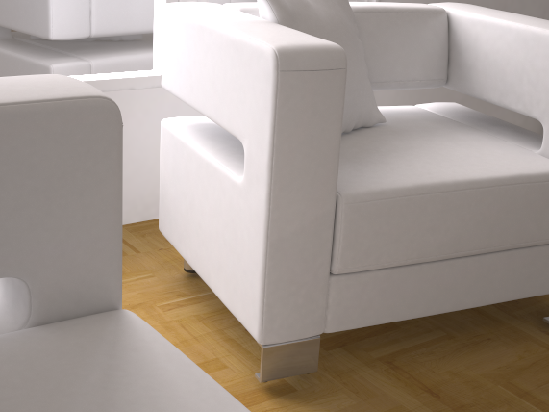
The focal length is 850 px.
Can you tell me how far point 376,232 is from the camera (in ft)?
6.69

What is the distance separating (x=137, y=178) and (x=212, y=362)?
40.2 inches

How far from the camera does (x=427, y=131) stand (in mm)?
2540

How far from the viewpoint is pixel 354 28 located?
2473 millimetres

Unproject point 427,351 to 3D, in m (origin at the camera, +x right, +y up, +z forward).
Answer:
(0.41, -0.39, 2.32)

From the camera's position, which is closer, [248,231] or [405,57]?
[248,231]

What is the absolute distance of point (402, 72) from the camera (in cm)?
266

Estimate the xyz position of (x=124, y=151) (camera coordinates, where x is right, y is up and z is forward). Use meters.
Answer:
(-0.52, 0.19, 2.96)

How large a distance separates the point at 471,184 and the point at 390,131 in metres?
0.44

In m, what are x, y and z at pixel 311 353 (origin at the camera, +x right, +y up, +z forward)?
(0.09, -0.36, 2.11)

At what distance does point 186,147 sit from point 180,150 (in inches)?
2.0

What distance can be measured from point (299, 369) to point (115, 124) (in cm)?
105

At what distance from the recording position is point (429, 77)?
270 cm

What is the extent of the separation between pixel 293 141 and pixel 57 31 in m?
1.22

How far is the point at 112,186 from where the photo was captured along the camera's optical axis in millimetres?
1279

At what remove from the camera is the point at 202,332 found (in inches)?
92.2

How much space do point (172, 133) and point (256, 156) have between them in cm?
58

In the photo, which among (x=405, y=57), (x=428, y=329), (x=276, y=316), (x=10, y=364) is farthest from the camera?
(x=405, y=57)

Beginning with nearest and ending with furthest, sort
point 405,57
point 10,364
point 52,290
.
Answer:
1. point 10,364
2. point 52,290
3. point 405,57

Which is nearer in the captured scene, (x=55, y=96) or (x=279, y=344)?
(x=55, y=96)

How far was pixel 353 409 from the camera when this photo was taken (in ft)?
6.68

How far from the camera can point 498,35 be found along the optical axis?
2.51 m

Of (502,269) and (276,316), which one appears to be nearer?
(276,316)
